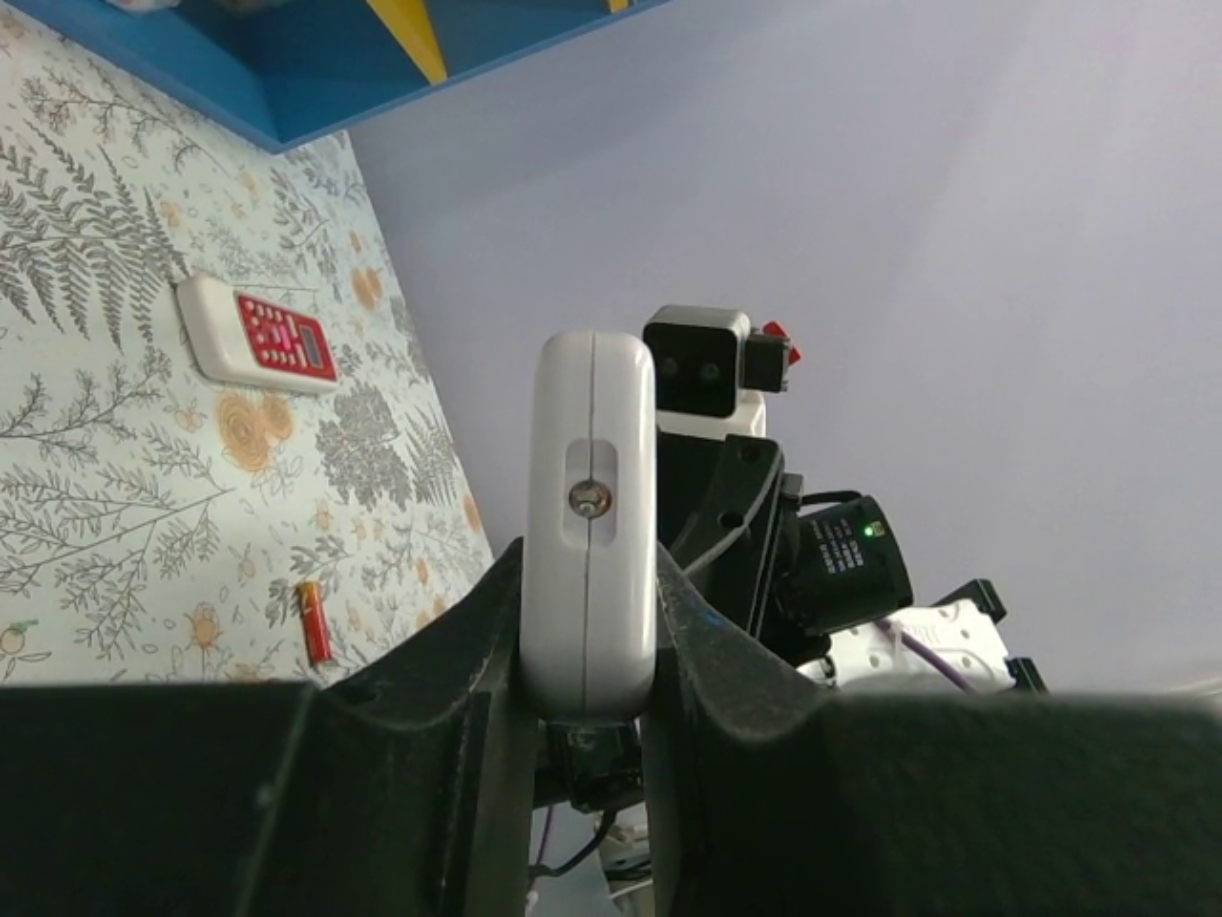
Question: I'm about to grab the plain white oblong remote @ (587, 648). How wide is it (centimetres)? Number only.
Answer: 1.7

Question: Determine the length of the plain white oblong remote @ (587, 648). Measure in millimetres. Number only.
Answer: 53

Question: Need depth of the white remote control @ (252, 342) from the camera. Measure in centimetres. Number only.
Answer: 40.2

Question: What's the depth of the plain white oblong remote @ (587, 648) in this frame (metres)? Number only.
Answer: 0.093

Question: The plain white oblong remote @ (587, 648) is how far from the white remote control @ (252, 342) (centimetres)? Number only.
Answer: 37.1

